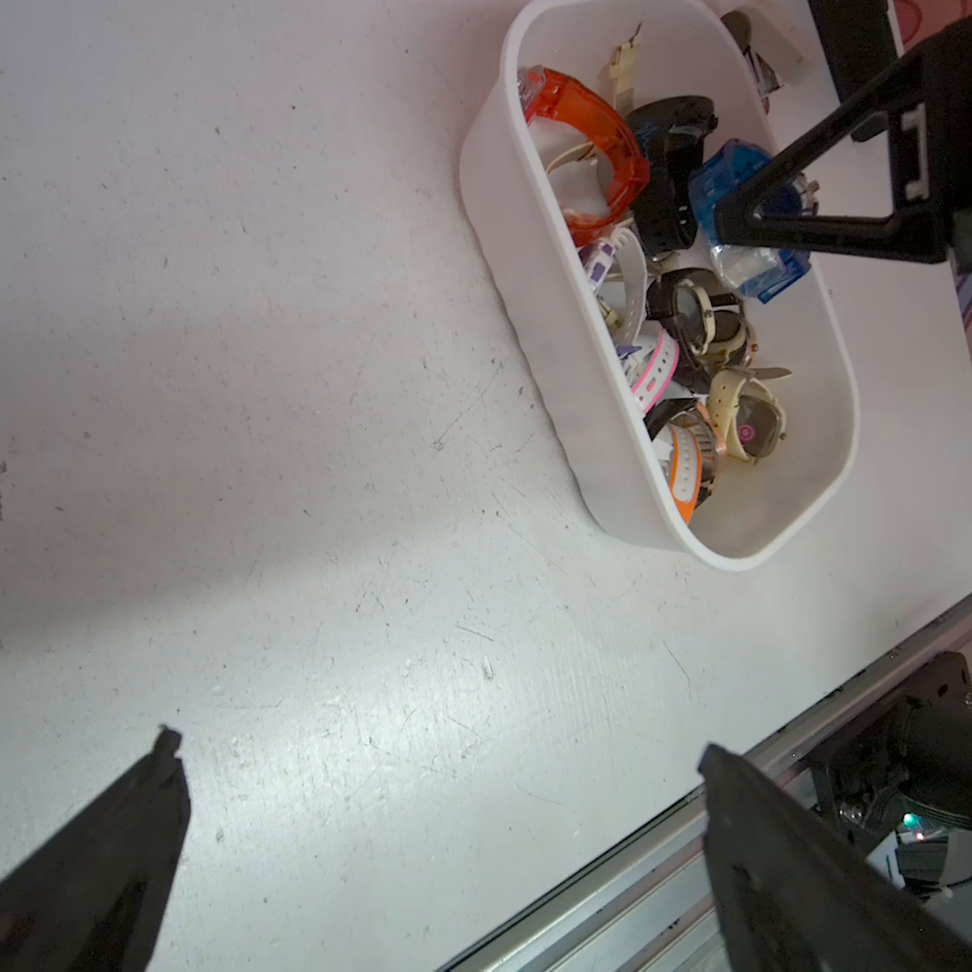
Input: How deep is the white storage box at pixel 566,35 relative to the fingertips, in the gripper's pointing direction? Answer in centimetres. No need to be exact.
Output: Approx. 25 centimetres.
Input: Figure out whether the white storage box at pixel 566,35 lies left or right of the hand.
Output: Right.
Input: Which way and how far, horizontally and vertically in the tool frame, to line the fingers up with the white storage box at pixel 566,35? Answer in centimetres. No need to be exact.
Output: Right by 6 centimetres, up by 15 centimetres.
